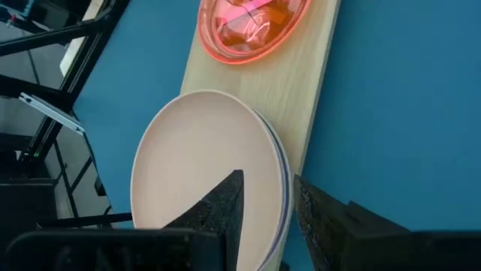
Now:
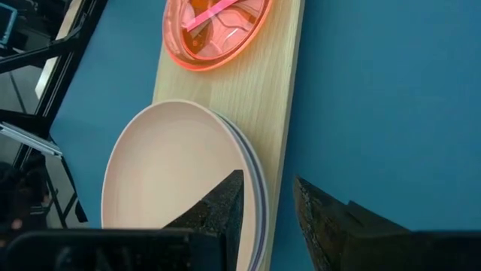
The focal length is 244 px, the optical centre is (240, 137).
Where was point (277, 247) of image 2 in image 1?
[291, 232]
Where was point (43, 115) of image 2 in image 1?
[68, 91]
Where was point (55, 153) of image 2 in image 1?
[77, 129]
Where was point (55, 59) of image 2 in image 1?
[82, 39]
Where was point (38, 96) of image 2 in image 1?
[63, 73]
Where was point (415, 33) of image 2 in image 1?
[443, 45]
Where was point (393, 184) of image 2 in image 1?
[406, 184]
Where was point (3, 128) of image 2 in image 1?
[31, 100]
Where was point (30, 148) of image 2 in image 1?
[54, 121]
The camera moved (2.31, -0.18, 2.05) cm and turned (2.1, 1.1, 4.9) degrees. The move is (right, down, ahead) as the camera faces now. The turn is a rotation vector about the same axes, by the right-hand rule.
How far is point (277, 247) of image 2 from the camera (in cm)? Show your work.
Same point in image 1: (291, 232)
Lens distortion: small
With the camera's turn undone = (291, 232) rotated by (-2.1, -1.1, -4.9) degrees = (295, 237)
Shift in x = 295 - 277 = 18 px
Pixels from centre = 295 - 240 = 55 px
Depth = (focal length * move right - pixels from centre * move ahead) / shift = (244 * 2.31 - 55 * 2.05) / 18 = (563.64 - 112.75) / 18 = 450.89 / 18 = 25.0 cm
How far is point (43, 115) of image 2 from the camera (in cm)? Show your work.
Same point in image 1: (68, 91)
Lens distortion: small
With the camera's turn undone = (68, 91) rotated by (-2.1, -1.1, -4.9) degrees = (59, 115)
Shift in x = 59 - 43 = 16 px
Pixels from centre = 59 - 240 = -181 px
Depth = (focal length * move right - pixels from centre * move ahead) / shift = (244 * 2.31 - (-181) * 2.05) / 16 = (563.64 - (-371.05)) / 16 = 934.69 / 16 = 58.4 cm
